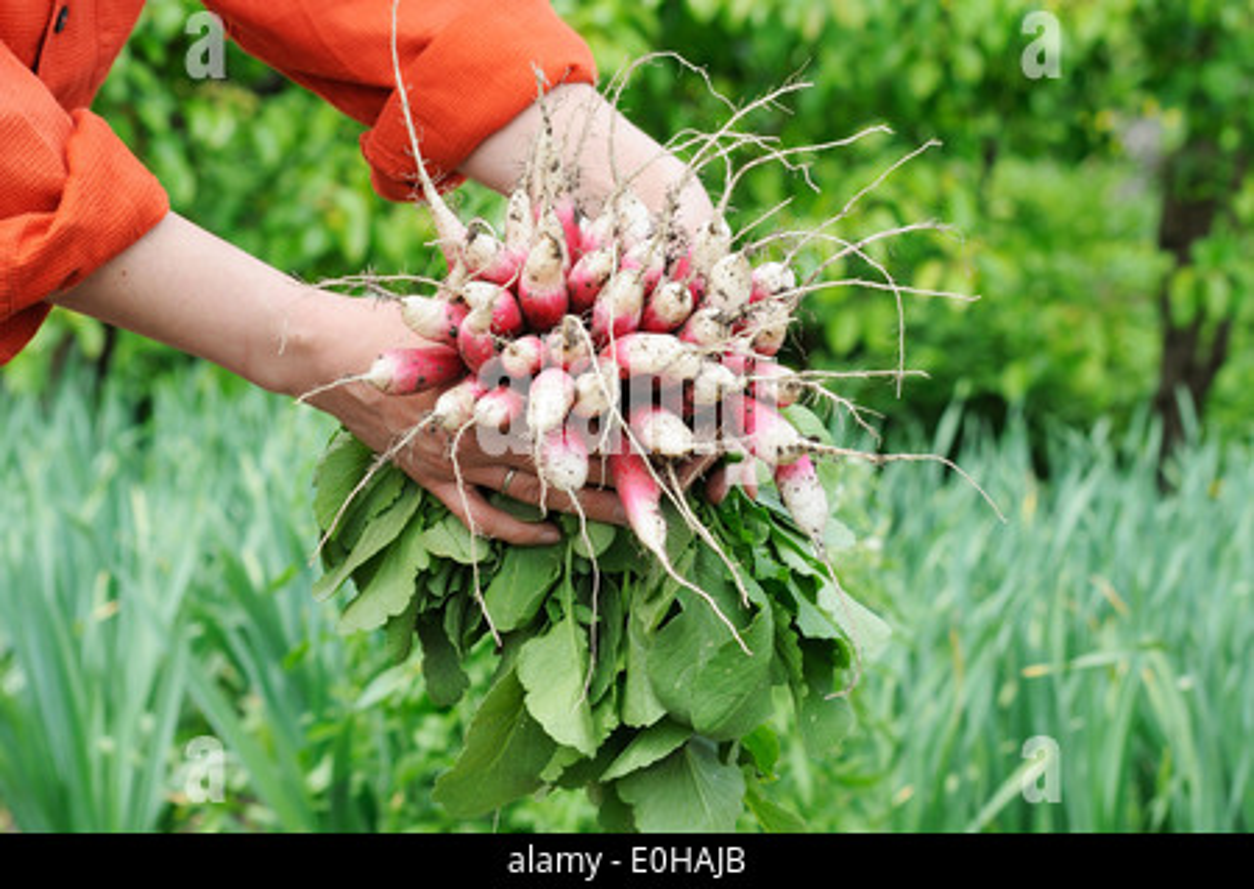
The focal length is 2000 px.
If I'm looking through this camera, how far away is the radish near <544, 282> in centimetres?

It's about 96.0 cm away.

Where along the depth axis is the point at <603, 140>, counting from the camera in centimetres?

The depth is 110.5 cm.

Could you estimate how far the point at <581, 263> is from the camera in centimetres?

96.9 cm.

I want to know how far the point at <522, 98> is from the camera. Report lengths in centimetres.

Around 107.9 cm.

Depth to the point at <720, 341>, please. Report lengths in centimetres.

It's about 95.2 cm away.

